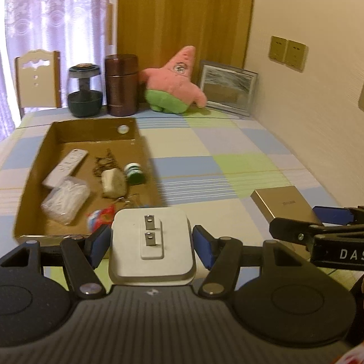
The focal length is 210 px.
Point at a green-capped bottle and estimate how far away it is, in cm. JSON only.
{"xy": [134, 174], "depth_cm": 39.4}
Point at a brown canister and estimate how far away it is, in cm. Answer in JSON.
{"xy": [121, 85], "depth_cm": 58.8}
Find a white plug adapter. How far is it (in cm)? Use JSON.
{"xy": [152, 246], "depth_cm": 12.7}
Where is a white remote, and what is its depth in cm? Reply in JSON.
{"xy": [65, 168], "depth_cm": 40.4}
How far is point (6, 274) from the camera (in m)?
0.056
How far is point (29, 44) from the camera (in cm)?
107.2
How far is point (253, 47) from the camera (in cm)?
61.4
